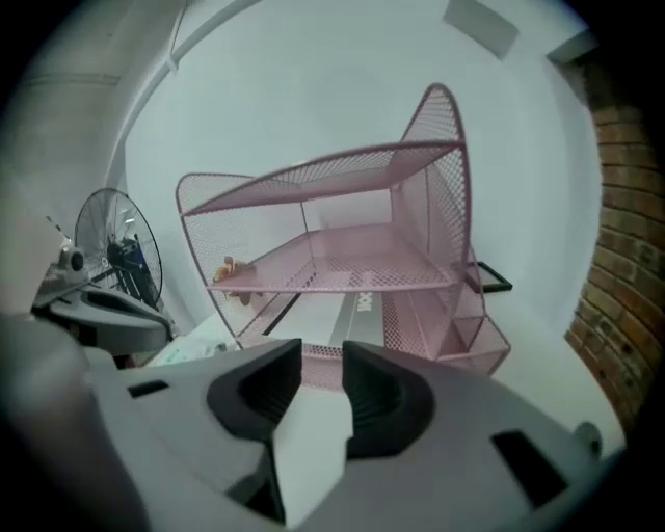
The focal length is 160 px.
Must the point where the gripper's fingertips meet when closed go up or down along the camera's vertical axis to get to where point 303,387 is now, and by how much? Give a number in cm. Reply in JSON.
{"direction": "down", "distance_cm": 11.3}

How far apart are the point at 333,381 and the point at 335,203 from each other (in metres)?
0.366

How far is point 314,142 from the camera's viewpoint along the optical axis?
36.4 cm

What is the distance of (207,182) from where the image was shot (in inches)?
5.50

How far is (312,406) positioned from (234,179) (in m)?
0.312

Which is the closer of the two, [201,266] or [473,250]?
[201,266]

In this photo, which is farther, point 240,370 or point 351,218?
point 351,218

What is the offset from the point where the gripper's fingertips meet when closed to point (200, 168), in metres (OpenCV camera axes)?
(-0.510, -0.444, 0.361)

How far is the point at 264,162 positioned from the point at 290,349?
522 mm

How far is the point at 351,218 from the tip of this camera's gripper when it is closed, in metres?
0.328

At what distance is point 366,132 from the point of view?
12.79 inches

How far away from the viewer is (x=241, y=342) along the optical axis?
177mm

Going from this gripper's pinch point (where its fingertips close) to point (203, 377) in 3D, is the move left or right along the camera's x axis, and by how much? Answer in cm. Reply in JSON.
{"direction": "left", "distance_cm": 4.7}

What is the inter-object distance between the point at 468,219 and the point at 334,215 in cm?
34.4

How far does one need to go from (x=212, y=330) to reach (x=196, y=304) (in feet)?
2.646

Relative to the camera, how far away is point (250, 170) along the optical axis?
433 millimetres

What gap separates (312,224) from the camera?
410 mm

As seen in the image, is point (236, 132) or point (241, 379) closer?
point (241, 379)

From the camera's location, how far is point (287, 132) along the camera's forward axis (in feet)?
1.194

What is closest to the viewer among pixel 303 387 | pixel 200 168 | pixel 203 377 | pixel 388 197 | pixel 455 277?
pixel 203 377

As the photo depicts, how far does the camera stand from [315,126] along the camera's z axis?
34.4 centimetres

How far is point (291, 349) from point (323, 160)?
0.364ft

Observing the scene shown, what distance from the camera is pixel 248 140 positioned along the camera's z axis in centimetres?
39.3

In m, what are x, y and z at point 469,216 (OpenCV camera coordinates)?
(0.076, -0.026, 0.066)

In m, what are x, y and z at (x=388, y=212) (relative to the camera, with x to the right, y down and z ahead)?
(0.141, -0.125, 0.345)

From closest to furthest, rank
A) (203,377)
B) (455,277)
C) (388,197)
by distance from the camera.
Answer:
(203,377), (455,277), (388,197)

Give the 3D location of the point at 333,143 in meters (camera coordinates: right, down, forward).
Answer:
(0.013, -0.323, 0.355)
